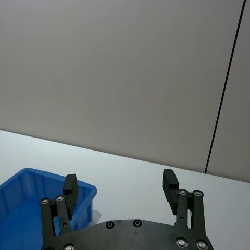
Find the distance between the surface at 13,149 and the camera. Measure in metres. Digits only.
0.632
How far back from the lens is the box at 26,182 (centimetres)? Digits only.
43.4
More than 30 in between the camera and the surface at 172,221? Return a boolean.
False
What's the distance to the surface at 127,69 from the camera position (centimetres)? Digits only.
54.3
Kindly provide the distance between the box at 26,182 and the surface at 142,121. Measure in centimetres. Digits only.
33.0
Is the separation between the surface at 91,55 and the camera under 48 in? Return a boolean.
True
